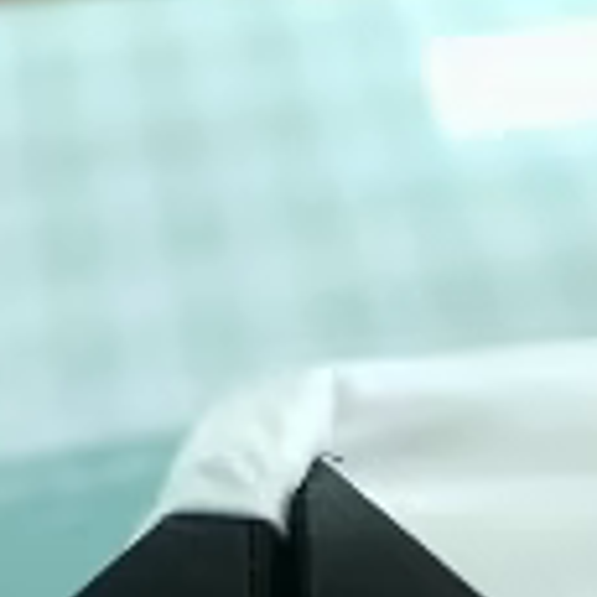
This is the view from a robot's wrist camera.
camera distance point column 443, row 23 minus point column 33, row 500: 182mm
camera distance point column 563, row 147 minus point column 90, row 552: 144mm
measured depth of point column 12, row 153: 778mm
point column 90, row 552 to point column 33, row 500 dist: 43mm
true distance point column 443, row 23 to point column 127, row 262: 280mm
distance from camera to point column 127, row 262: 743mm
